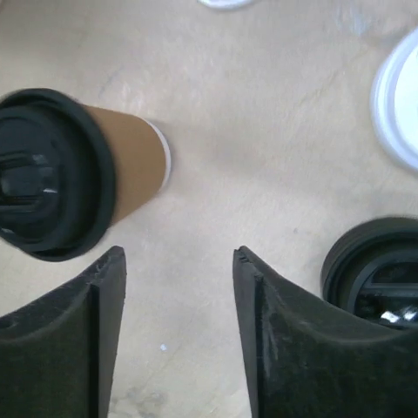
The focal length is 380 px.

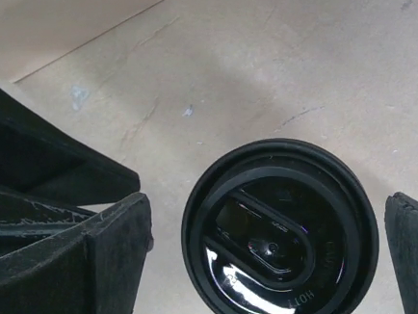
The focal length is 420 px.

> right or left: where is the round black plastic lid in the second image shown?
Right.
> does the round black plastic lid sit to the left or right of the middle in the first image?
Right.
